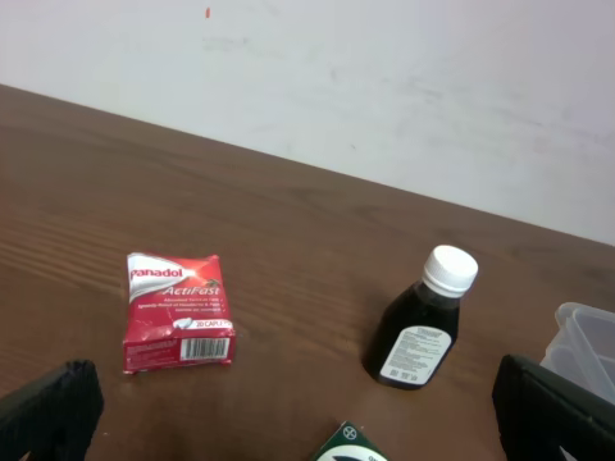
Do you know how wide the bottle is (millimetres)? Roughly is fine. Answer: 47
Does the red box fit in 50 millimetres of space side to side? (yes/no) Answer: no
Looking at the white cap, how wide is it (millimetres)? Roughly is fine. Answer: 30
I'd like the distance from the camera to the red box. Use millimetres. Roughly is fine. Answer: 265
